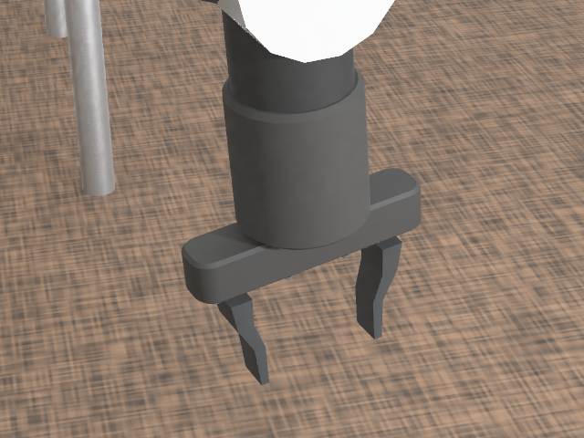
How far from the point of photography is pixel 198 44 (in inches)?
60.37

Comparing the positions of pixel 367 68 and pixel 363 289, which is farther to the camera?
pixel 367 68

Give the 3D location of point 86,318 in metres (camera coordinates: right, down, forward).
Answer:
(-0.150, 0.072, 1.061)

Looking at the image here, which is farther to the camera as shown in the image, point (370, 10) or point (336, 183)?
point (336, 183)

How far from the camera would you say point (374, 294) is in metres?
0.795

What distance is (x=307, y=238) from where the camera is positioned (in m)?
0.721

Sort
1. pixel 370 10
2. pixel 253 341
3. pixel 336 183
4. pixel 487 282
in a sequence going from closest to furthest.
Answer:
pixel 370 10
pixel 336 183
pixel 253 341
pixel 487 282

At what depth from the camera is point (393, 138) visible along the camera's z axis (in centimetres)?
132.0

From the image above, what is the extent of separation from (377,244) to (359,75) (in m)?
0.109

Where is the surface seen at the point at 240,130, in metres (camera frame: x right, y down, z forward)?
(-0.025, -0.042, 0.699)

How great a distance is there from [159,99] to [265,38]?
778mm

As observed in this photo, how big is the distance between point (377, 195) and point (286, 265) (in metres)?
0.063

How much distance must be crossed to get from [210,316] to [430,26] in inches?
24.13

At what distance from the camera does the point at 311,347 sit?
3.350ft

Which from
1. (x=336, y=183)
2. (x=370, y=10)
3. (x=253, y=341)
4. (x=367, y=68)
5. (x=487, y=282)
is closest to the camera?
(x=370, y=10)

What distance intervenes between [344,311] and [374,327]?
25.6cm

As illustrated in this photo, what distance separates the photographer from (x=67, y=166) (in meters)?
1.282

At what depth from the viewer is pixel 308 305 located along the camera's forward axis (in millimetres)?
1070

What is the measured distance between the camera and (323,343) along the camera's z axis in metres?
1.025

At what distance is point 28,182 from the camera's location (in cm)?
125.5

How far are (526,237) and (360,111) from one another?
0.479 meters

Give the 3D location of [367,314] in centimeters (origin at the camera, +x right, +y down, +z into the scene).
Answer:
(4.2, 5.3, 80.8)

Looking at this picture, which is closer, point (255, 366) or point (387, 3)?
point (387, 3)
